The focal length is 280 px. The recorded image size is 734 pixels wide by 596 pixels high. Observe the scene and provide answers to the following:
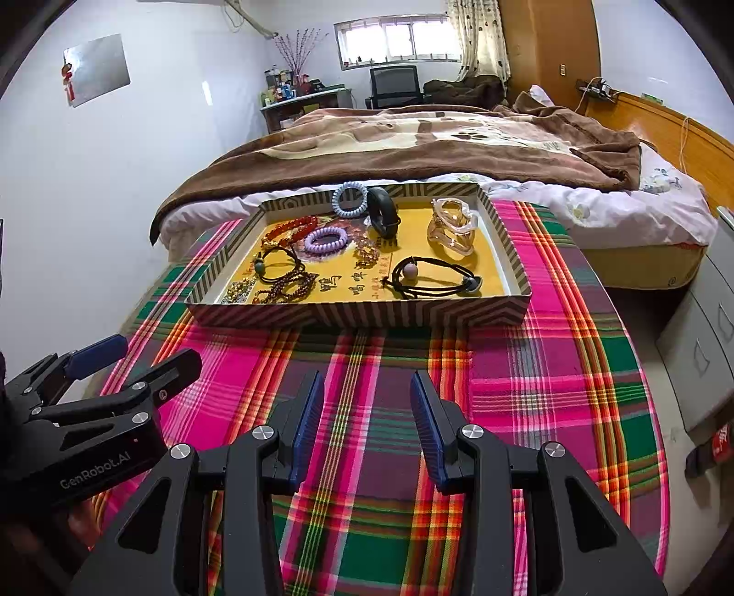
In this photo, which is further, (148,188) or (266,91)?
(266,91)

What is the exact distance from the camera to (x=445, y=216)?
27.4 centimetres

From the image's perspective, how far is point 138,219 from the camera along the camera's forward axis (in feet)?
3.456

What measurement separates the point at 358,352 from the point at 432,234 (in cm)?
16.0

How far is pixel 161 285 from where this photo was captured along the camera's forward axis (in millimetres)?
355

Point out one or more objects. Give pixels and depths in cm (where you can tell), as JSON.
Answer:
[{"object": "striped cardboard tray", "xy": [358, 314], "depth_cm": 22.2}, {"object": "purple coil tie", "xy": [327, 240]}]

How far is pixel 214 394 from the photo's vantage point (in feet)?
0.689

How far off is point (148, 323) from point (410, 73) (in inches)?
106.21

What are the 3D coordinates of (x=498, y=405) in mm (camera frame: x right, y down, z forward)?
(92, 67, 170)

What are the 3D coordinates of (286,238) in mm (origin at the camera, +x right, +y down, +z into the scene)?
(-101, -90, 347)

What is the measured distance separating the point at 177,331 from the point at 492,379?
32.1cm

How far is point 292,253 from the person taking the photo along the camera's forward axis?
1.046 feet

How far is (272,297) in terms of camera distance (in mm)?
278

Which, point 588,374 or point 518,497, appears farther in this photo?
point 588,374

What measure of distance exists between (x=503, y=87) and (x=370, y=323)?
266.3 cm

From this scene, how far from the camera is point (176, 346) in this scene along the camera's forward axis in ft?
0.843

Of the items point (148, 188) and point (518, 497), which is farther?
point (148, 188)

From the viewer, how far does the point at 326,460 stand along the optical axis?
16.3 centimetres
